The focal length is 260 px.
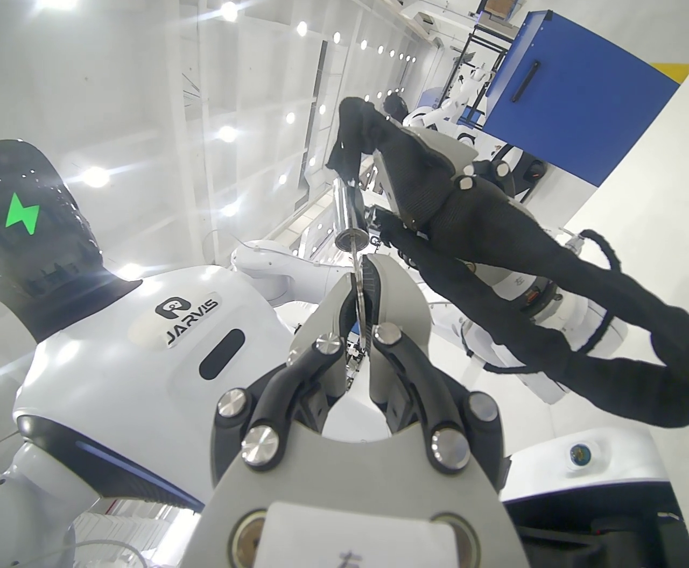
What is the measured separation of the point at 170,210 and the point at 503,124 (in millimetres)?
3820

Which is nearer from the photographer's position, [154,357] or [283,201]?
[154,357]

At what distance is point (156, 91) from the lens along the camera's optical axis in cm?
260.7

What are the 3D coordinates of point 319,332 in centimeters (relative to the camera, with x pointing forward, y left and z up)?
(9.6, 1.2, -2.2)

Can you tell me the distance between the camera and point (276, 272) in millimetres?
502

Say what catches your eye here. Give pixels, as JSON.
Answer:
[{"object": "shiny chrome cylinder lock", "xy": [347, 212]}, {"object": "thin flat metal key", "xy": [357, 269]}]

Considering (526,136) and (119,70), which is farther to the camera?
(119,70)

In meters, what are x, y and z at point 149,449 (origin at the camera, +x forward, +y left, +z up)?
(0.229, 0.195, -0.169)

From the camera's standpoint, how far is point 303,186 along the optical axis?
5717 millimetres

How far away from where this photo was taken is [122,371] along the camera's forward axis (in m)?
0.24

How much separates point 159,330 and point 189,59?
151.94 inches

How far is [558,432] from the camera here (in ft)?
3.00

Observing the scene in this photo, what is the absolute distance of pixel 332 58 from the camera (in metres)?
4.59

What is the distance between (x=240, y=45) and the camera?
10.340ft

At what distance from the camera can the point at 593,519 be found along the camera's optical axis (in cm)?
51.7

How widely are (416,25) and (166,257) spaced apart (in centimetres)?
711.1

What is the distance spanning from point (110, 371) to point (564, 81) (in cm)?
164.8

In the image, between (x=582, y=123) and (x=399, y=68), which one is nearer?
(x=582, y=123)
